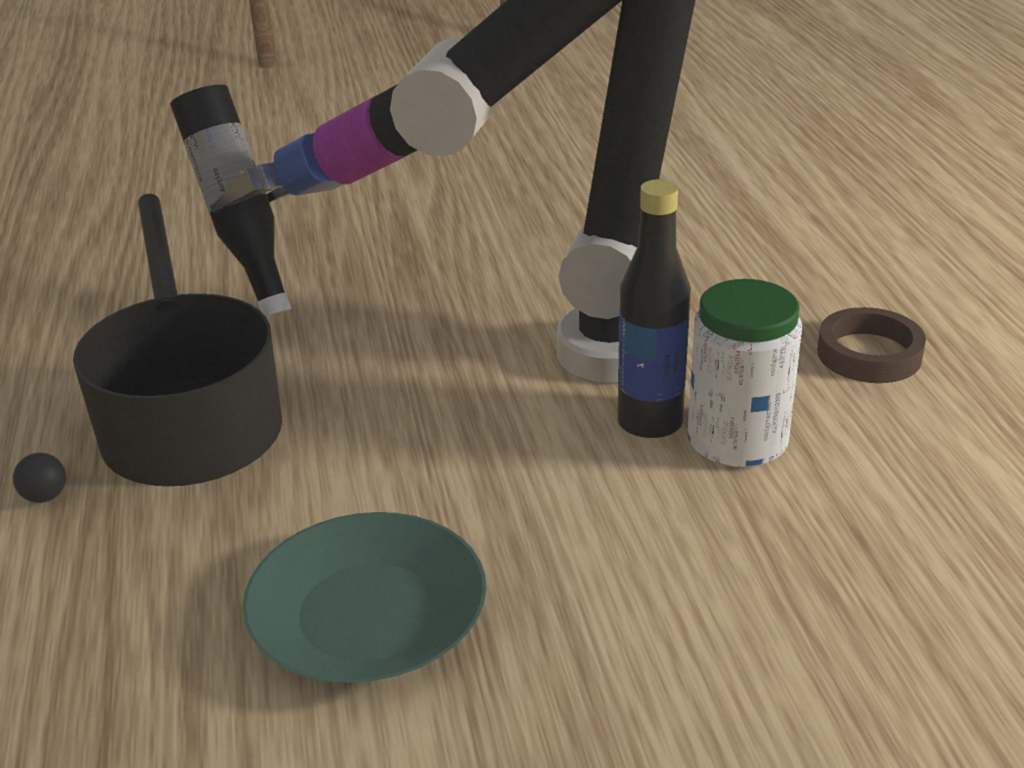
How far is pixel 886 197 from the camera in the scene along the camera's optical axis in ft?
4.97

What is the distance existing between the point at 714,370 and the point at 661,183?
0.522 feet

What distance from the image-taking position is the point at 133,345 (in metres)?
1.18

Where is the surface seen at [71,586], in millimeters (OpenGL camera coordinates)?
(-346, -159, -997)

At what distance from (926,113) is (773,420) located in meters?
0.83

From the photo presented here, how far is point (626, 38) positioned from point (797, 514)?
414 mm

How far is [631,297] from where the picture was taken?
3.491 ft

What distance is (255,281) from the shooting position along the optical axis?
1268 millimetres

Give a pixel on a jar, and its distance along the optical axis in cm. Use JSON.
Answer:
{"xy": [743, 372], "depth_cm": 103.4}

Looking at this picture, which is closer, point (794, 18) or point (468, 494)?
point (468, 494)

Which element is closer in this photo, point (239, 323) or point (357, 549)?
point (357, 549)

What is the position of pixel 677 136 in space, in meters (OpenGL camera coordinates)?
(0.219, 0.327, -1.679)

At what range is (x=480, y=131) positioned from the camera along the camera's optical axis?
5.614 ft

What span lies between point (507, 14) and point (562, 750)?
0.58 m

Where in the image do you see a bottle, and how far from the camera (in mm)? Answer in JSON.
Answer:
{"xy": [217, 173], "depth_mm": 1247}

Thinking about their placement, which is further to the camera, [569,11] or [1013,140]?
[1013,140]

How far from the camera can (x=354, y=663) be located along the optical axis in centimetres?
91.3

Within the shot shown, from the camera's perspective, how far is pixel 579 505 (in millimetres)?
1060

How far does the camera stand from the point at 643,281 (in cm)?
105.5
